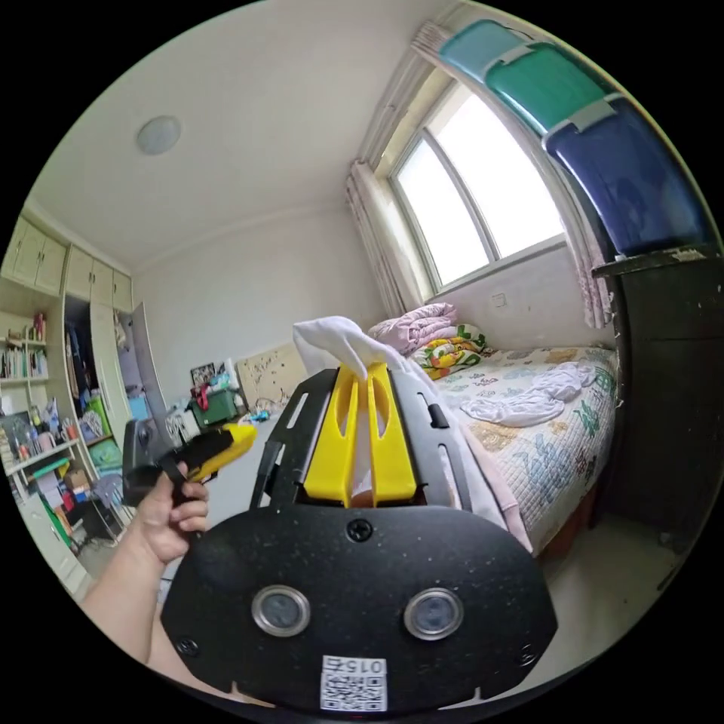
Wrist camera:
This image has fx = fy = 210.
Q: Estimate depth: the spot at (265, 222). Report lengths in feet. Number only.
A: 8.1
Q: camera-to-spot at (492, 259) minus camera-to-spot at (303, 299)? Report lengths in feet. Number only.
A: -4.0
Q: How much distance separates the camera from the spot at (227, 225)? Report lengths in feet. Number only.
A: 7.5
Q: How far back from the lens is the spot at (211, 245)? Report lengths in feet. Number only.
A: 7.5
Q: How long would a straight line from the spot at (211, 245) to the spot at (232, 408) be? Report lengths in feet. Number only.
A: 7.6
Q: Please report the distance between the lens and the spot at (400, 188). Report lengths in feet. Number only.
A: 6.8
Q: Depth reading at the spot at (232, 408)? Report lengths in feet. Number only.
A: 7.0
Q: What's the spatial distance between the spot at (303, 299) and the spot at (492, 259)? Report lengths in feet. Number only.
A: 7.3
